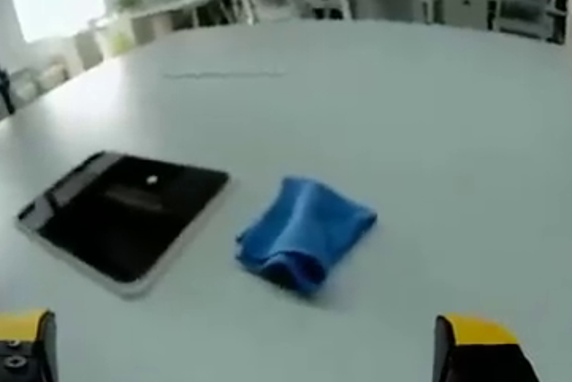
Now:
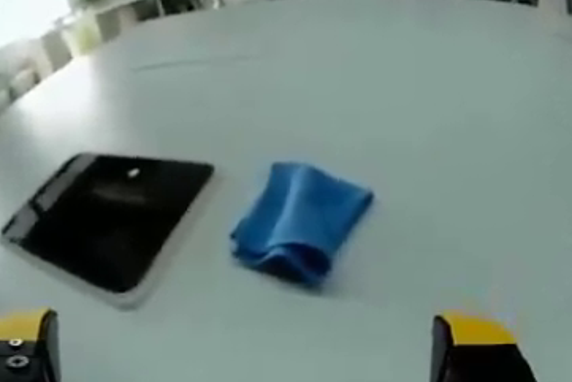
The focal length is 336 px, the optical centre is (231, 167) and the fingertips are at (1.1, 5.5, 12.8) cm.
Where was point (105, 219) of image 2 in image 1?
[119, 218]
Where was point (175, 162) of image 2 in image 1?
[193, 168]
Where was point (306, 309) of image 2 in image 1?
[304, 318]
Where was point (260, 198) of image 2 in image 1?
[269, 208]
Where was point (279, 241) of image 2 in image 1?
[282, 249]
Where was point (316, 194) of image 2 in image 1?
[321, 209]
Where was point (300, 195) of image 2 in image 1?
[306, 209]
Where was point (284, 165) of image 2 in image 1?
[294, 180]
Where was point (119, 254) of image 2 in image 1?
[129, 249]
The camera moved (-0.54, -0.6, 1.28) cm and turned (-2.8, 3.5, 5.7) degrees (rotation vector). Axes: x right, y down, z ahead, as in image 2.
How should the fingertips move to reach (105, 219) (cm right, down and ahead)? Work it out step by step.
In image 1: (119, 218)
Lens distortion: small
Corrected for the turn = (119, 218) rotated by (2.8, -3.5, -5.7) degrees = (102, 214)
Disparity in y = 214 - 219 = -5 px, too small to triangulate
Depth ≈ 29.9 cm
Right of the camera ≈ -11.9 cm
Down from the camera ≈ 4.9 cm
From the fingertips = (right, down, depth) - fingertips = (-11.9, 4.9, 29.9) - (1.1, 5.5, 12.8) = (-13.0, -0.6, 17.1) cm
Would closing now pinch that exact spot? no
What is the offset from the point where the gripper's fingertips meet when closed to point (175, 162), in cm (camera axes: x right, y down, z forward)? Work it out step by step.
In image 1: (193, 168)
Lens distortion: small
Corrected for the turn = (193, 168) rotated by (2.8, -3.5, -5.7) degrees = (172, 156)
Disparity in y = 156 - 162 = -6 px, too small to triangulate
Depth ≈ 34.7 cm
Right of the camera = (x - centre x) × depth / focal length = (175 - 231) × 34.7 / 336 = -5.8 cm
Down from the camera = (y - centre y) × depth / focal length = (162 - 167) × 34.7 / 336 = -0.5 cm
From the fingertips = (right, down, depth) - fingertips = (-5.8, -0.5, 34.7) - (1.1, 5.5, 12.8) = (-6.9, -6.0, 21.9) cm
Would closing now pinch that exact spot? no
